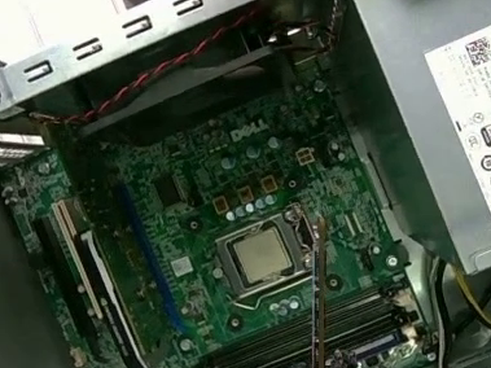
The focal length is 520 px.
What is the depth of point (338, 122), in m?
0.36
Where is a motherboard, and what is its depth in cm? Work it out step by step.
Position in the image: (167, 246)
Edges: (51, 305), (381, 213)
Apparent size = √((381 − 51)² + (305 − 213)²) = 343 px
Physical size ≈ 24.3 cm
Distance from the camera = focal length × physical size / apparent size = 520 × 24.3 / 343 = 36.8 cm
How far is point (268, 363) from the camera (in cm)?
35.7
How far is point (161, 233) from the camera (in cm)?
36.3
